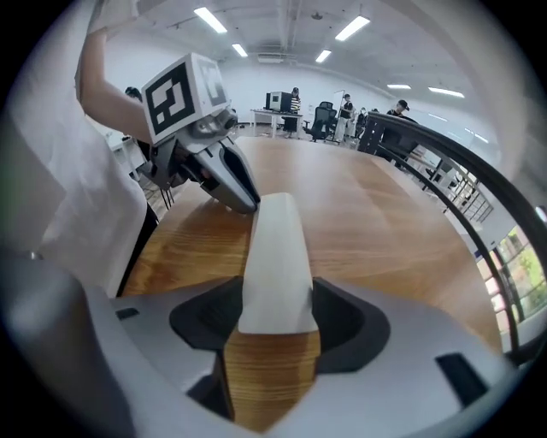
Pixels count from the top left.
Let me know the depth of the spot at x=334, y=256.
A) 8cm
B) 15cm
B
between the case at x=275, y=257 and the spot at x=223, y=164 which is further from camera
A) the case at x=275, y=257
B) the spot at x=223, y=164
B
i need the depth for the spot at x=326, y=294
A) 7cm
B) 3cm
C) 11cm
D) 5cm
A
